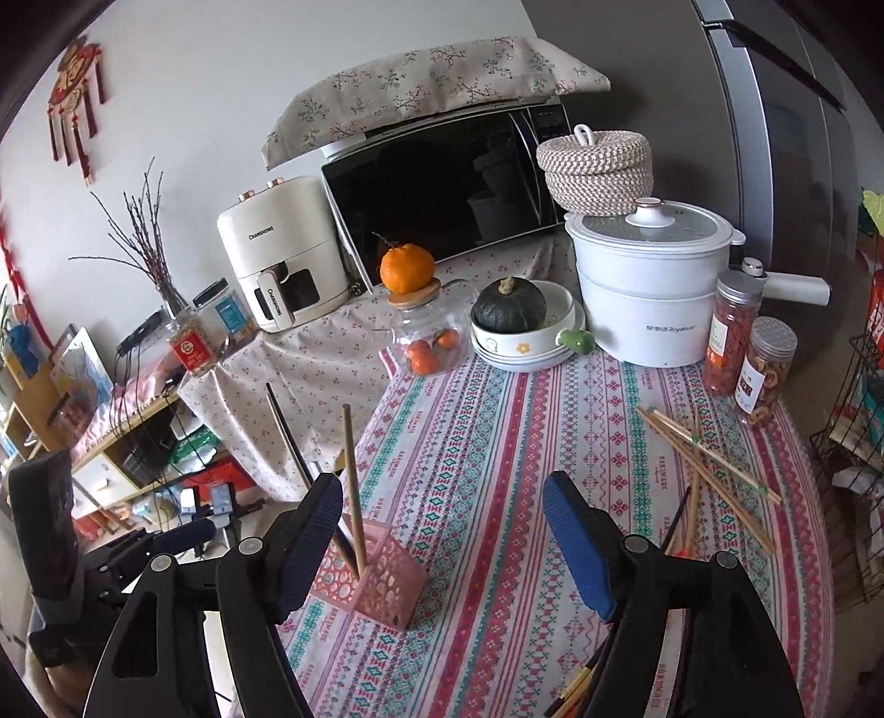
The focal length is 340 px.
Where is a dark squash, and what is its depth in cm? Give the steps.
Position in the image: (511, 305)
Edge pixels: (473, 305), (545, 305)
Size in pixels = 545 - 473 = 72 px
True size ≈ 10.0 cm
Distance from the camera = focal length * true size / size in pixels = 340 * 10.0 / 72 = 47.2 cm
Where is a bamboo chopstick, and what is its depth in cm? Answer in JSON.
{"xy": [360, 552], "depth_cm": 20.9}
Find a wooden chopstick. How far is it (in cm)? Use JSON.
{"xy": [670, 422], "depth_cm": 32.1}
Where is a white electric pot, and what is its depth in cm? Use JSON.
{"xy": [649, 268], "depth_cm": 30.1}
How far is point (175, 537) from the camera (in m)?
0.167
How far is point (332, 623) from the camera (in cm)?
27.3
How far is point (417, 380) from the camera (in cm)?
53.6
